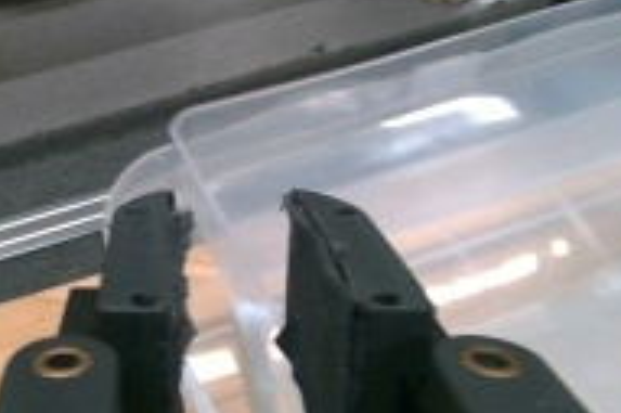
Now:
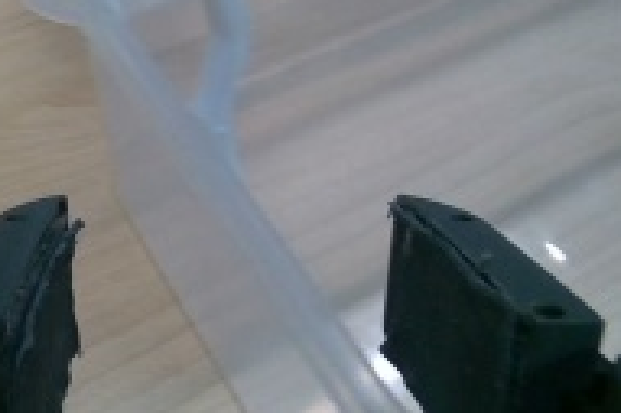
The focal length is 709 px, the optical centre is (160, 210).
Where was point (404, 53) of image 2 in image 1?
out of view
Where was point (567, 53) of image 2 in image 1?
out of view
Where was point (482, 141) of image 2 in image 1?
out of view
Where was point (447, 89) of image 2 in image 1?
out of view
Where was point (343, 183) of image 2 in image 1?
out of view
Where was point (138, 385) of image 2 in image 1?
out of view
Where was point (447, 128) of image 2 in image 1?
out of view
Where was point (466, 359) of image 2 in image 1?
on the gripper
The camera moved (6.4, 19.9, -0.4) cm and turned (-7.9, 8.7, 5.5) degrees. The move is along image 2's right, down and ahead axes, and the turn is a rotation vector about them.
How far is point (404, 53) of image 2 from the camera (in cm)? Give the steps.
Match in image 1: out of view, so can't triangulate
Depth ≈ 30.0 cm
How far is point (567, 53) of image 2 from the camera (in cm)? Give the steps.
Match in image 1: out of view, so can't triangulate
Depth ≈ 29.8 cm
